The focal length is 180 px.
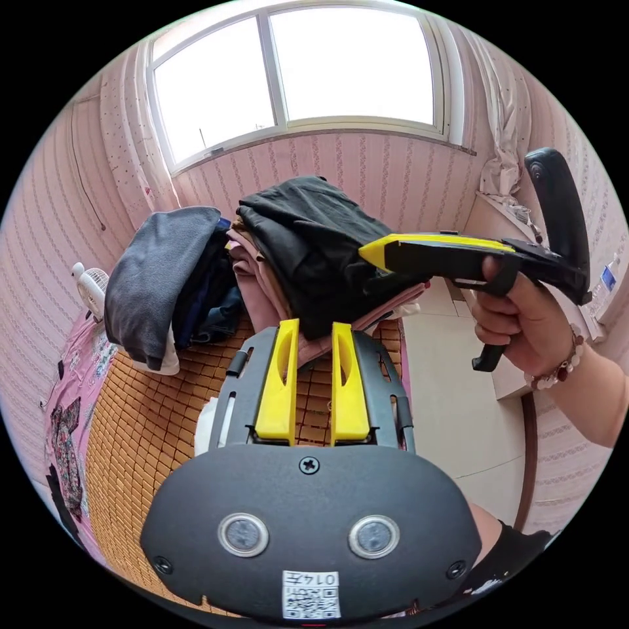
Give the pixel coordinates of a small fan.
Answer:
(91, 291)

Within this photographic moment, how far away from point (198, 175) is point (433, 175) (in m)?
1.532

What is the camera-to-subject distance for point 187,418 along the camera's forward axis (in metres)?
0.296

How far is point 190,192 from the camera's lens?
97.9 centimetres

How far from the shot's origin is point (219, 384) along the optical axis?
0.337 m

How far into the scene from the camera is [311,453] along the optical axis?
0.049 meters

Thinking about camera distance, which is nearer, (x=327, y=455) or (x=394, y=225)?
(x=327, y=455)

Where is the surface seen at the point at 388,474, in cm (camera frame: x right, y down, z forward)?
(2.2, 4.7, 4.2)

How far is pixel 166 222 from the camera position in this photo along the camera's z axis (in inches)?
12.08

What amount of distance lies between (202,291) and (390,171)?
3.754 feet

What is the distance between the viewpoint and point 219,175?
905 mm

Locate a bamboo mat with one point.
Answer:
(151,426)

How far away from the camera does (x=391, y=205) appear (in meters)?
0.983

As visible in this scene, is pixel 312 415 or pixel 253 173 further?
pixel 253 173

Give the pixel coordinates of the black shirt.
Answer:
(308, 249)

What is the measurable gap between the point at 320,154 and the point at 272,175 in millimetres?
324

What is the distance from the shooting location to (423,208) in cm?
94.5

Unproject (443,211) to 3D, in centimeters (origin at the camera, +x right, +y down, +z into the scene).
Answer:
(82.9, -72.0, 92.6)

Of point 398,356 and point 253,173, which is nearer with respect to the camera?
point 398,356

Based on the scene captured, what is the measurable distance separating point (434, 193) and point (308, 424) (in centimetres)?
133.7
